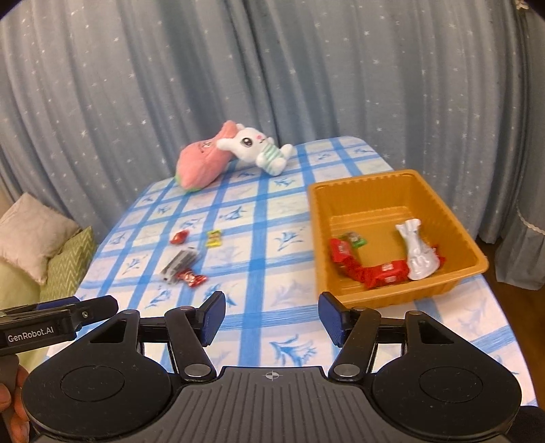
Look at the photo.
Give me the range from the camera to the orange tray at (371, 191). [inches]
Maybe 17.5 inches.
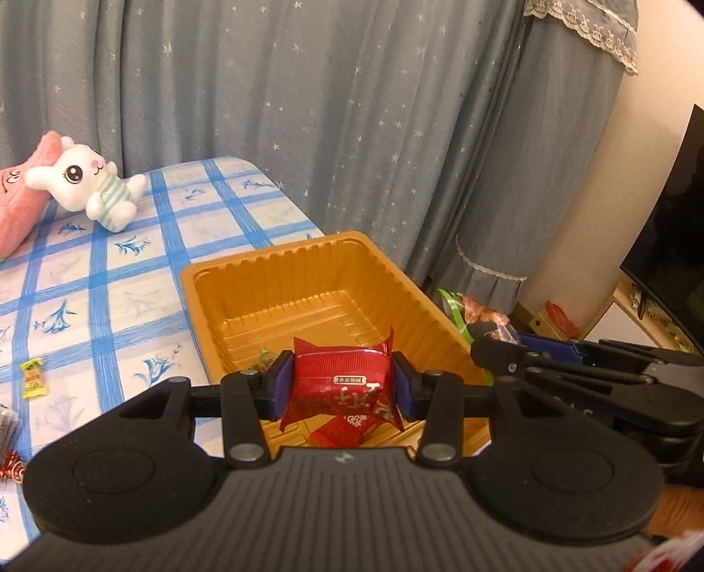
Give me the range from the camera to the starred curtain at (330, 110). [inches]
Maybe 31.5 inches.
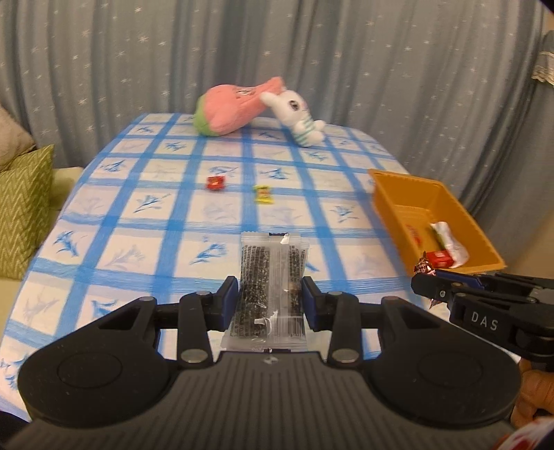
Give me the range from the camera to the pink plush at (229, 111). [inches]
Maybe 22.5 inches.
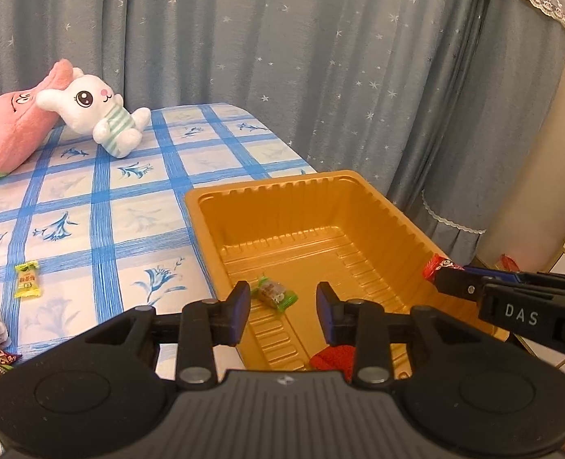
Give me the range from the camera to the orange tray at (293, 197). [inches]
Maybe 13.7 inches.
